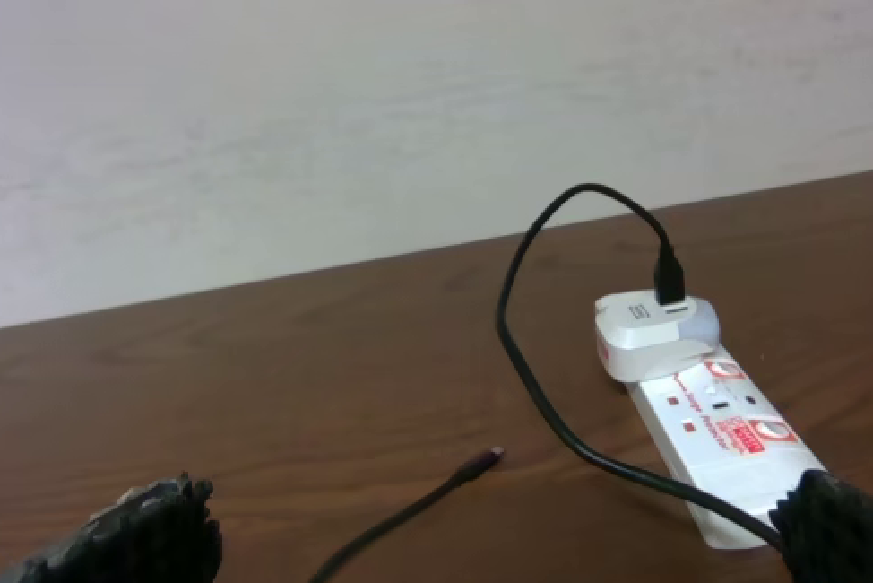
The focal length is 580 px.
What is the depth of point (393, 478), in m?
0.34
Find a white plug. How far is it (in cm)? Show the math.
Location: (655, 339)
Edge pixels: (599, 342), (718, 325)
Span in the image = sqrt((718 - 599)^2 + (342 - 325)^2) = 120 px
Real span ≈ 6.9 cm
Distance = focal length * real span / span in the image = 580 * 6.9 / 120 = 33.4 cm
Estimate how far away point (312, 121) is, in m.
0.54
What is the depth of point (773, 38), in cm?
54.7
